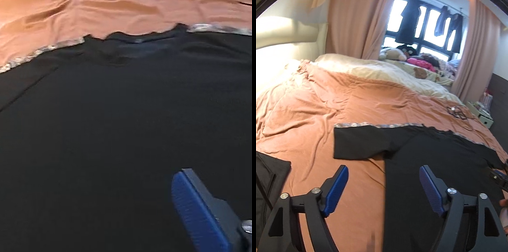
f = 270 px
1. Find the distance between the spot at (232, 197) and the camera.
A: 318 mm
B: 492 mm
A
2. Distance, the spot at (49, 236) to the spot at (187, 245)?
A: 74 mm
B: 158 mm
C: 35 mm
B
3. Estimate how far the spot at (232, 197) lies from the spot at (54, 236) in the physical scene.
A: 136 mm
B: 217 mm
B
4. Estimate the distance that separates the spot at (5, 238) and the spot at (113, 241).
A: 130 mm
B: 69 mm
A
